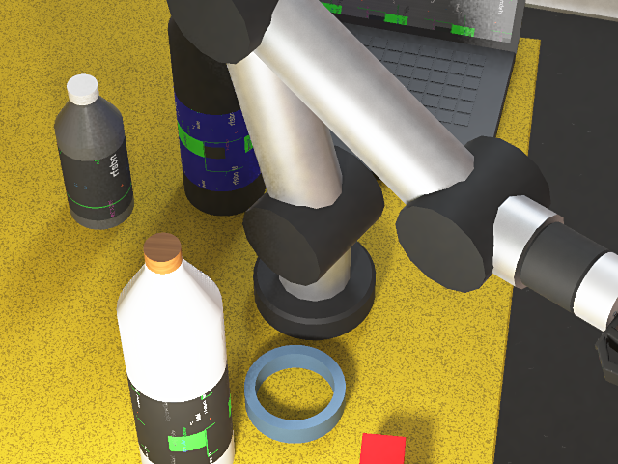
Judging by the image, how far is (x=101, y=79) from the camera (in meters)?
1.84

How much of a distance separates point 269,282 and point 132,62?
1.257 feet

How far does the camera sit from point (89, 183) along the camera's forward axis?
1641 millimetres

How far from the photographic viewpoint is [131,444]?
5.030ft

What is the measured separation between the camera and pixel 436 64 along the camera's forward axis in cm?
183.1

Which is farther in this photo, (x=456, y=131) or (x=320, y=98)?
(x=456, y=131)

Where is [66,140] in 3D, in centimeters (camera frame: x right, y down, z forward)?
(-24.0, -9.0, 160.5)

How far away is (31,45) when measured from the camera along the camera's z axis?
6.147ft

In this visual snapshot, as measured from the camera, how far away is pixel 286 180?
1476 mm

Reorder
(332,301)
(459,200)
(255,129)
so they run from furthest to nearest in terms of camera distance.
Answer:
(332,301)
(255,129)
(459,200)

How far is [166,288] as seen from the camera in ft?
4.25

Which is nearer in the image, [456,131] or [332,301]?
[332,301]

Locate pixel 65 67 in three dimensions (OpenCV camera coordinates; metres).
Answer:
(-0.279, -0.188, 1.851)

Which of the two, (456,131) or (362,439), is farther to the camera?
(456,131)

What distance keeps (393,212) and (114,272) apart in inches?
11.78

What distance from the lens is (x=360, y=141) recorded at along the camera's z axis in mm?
1371

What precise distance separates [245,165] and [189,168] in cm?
6.0

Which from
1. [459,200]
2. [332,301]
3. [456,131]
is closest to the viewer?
[459,200]

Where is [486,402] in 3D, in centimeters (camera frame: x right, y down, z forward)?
(17.1, 16.4, 155.9)

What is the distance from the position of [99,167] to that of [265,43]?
1.082 feet

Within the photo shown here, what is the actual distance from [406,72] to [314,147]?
39.1 centimetres

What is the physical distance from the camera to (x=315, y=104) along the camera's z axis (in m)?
1.37

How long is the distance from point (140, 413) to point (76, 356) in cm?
20.1
